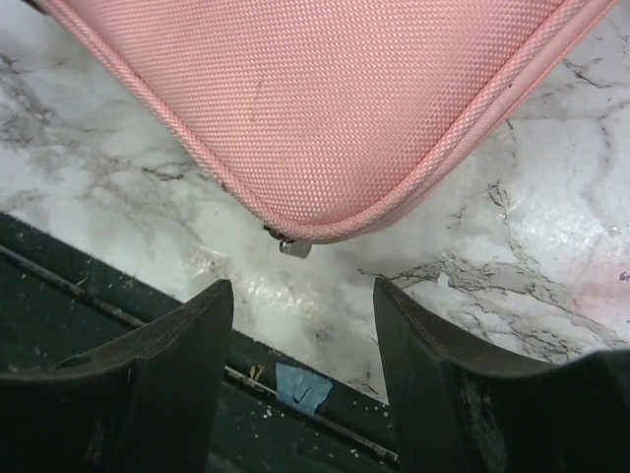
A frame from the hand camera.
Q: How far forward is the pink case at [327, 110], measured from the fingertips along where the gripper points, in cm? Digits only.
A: 2.2
